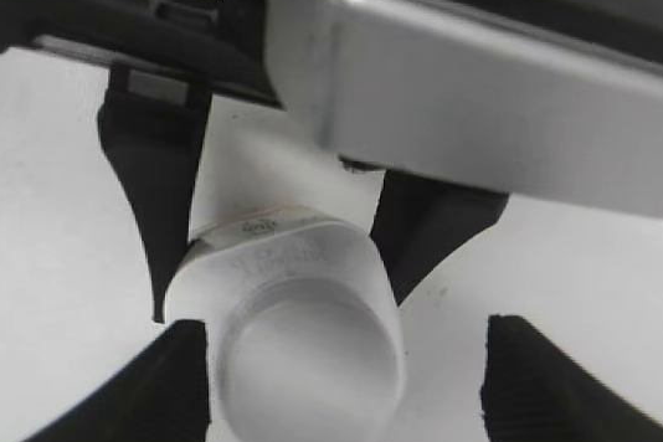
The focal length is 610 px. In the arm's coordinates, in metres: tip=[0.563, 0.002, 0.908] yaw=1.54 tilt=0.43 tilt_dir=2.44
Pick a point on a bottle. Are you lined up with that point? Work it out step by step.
Bottle: at (275, 261)
Where the gripper would land: (336, 352)
Offset right in the image ~ -0.009 m
Offset up in the image ~ 0.017 m
Image right, in the arm's axes = (cos(yaw), sin(yaw)) = (cos(1.54), sin(1.54)) = (0.031, 1.000)
Image up, in the arm's axes = (-sin(yaw), cos(yaw)) = (-1.000, 0.031)
Move = offset right * image right + offset up * image up = -0.009 * (0.031, 1.000) + 0.017 * (-1.000, 0.031) = (-0.017, -0.008) m
Goal = tip + move = (0.563, 0.002) + (-0.017, -0.008) = (0.546, -0.006) m
Distance to move = sqrt((-0.017)**2 + (-0.008)**2) = 0.019 m
Lined up (within 0.02 m)? 0.019 < 0.02, so yes
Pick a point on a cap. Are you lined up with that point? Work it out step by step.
Cap: at (309, 374)
Where the gripper would land: (336, 352)
Offset right in the image ~ -0.006 m
Offset up in the image ~ -0.004 m
Image right, in the arm's axes = (cos(yaw), sin(yaw)) = (cos(1.54), sin(1.54)) = (0.031, 1.000)
Image up, in the arm's axes = (-sin(yaw), cos(yaw)) = (-1.000, 0.031)
Move = offset right * image right + offset up * image up = -0.006 * (0.031, 1.000) + (-0.004) * (-1.000, 0.031) = (0.004, -0.006) m
Goal = tip + move = (0.563, 0.002) + (0.004, -0.006) = (0.567, -0.004) m
Distance to move = sqrt(0.004**2 + (-0.006)**2) = 0.007 m
Lined up (within 0.02 m)? 0.007 < 0.02, so yes
